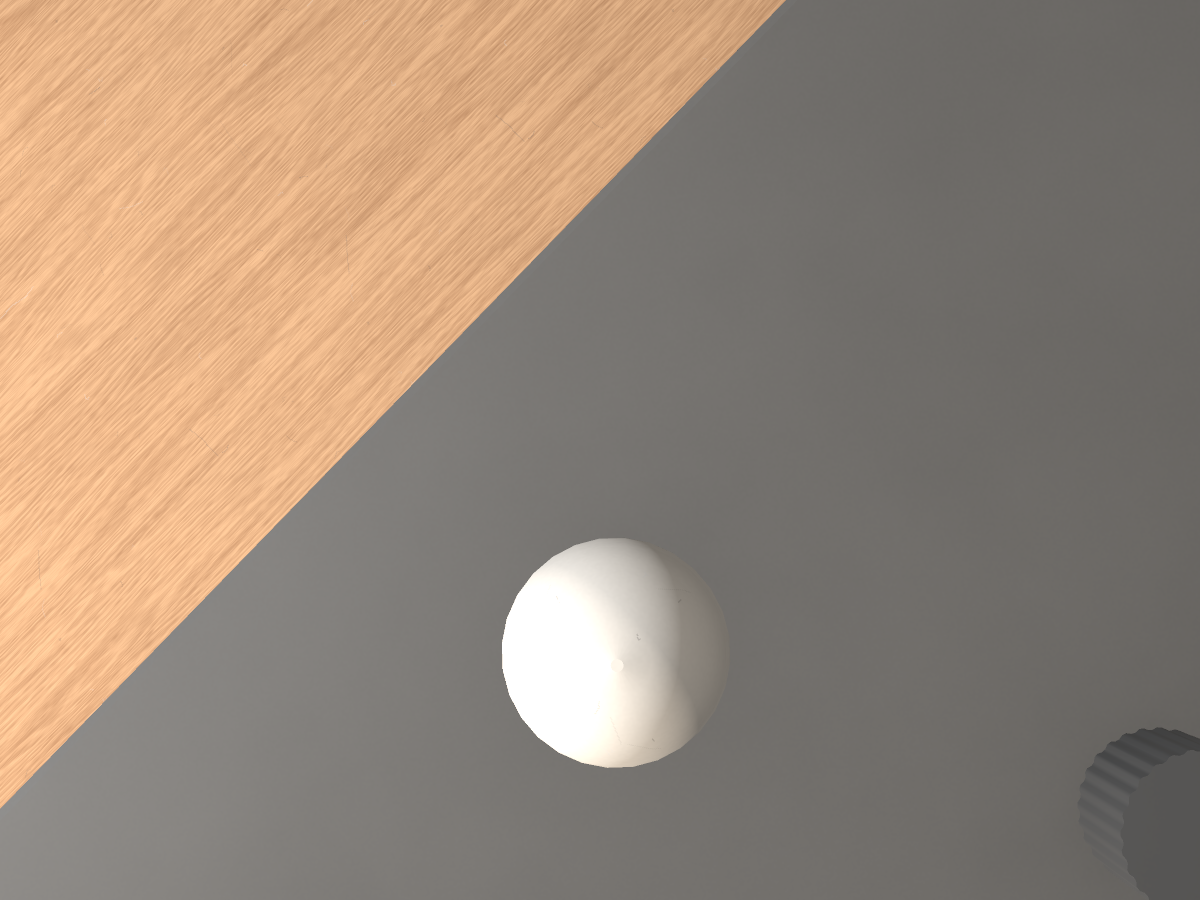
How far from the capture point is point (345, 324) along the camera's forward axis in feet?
3.523

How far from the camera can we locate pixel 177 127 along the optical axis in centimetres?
107.9

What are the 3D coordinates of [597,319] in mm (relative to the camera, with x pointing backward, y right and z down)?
(-286, -1, -27)

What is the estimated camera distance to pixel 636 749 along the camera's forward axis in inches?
9.77

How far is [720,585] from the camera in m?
0.284

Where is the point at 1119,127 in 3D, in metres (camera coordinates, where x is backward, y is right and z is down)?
(-0.287, 0.107, -0.066)

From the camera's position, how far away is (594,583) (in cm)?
24.7

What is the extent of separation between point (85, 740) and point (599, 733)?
4.40 inches

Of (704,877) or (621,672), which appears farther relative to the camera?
(704,877)

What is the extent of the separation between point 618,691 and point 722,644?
0.024 meters

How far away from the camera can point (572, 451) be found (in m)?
0.285

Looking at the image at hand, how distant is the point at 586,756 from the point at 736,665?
0.151 feet

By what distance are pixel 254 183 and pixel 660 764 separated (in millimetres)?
884

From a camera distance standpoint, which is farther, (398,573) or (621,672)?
(398,573)

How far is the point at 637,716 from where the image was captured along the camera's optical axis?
243 millimetres

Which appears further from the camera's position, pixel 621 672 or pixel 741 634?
pixel 741 634

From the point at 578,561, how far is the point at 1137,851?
0.385 feet

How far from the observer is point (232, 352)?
1.073m

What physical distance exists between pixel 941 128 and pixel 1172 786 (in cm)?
13.7

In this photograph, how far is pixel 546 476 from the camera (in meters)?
0.285

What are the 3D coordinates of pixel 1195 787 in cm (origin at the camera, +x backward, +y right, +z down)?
(-25.9, 11.1, 6.3)
